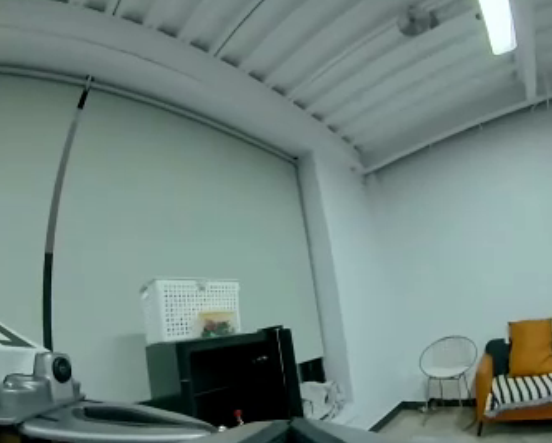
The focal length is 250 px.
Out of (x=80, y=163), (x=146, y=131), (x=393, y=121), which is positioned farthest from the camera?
(x=393, y=121)

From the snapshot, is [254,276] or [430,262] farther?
[430,262]

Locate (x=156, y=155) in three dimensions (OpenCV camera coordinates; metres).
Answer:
(-0.734, -0.436, 1.538)

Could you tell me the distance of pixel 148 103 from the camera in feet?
5.418

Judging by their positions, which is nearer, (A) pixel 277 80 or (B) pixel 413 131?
(A) pixel 277 80

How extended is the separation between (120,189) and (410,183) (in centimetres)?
276.1

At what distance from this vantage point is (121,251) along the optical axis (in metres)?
1.159

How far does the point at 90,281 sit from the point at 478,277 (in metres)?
2.954

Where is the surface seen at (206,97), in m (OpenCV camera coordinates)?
(-0.491, -0.903, 1.786)

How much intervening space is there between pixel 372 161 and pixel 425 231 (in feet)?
3.364

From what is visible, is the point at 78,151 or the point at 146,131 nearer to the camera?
the point at 78,151

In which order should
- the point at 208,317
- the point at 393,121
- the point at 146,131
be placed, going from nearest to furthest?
1. the point at 208,317
2. the point at 146,131
3. the point at 393,121

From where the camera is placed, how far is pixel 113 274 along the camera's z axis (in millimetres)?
1083

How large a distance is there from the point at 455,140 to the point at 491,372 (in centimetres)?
237.3

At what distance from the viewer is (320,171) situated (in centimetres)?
237.6

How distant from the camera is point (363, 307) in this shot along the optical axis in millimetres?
2029

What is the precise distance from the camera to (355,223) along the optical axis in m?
2.482

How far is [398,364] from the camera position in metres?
2.141

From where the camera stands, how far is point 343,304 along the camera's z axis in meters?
1.845

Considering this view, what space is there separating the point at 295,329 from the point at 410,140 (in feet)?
7.778

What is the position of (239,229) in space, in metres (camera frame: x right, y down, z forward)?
(-0.249, 0.052, 1.728)

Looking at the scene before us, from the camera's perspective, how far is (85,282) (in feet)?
3.224

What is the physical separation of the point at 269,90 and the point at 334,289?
1740 mm
